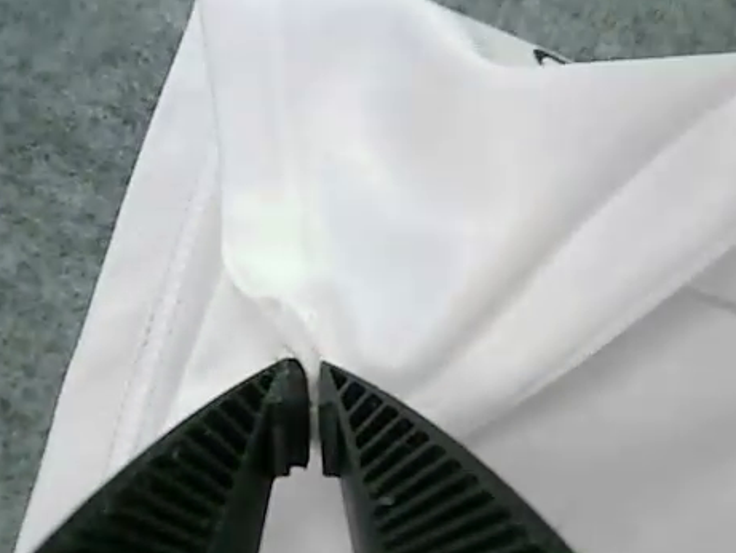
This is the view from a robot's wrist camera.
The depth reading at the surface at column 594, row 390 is 14.7 cm.
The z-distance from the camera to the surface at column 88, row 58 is 14.9 cm.
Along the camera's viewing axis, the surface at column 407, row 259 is 14.2 cm out.
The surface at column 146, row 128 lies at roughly 14.9 cm from the camera.
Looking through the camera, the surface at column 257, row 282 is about 14.1 cm away.
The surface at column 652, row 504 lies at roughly 14.7 cm from the camera.
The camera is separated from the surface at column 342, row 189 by 14.5 cm.
